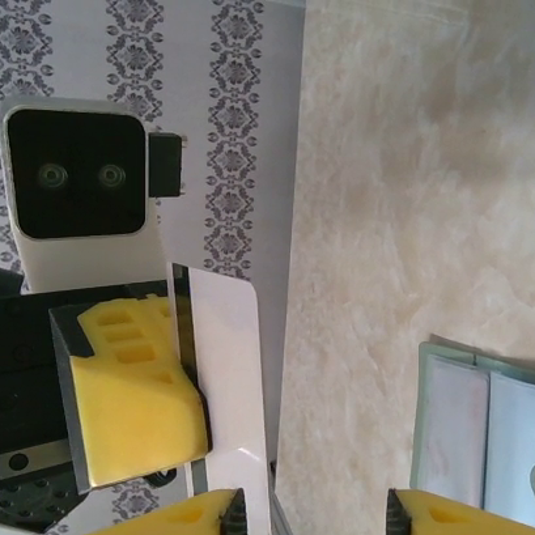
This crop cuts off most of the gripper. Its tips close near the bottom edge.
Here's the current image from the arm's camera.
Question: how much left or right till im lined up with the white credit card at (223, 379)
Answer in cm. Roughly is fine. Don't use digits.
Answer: left: two centimetres

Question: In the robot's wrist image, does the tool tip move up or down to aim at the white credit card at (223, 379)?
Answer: up

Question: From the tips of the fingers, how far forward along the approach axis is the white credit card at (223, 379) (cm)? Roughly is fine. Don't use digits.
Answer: three centimetres

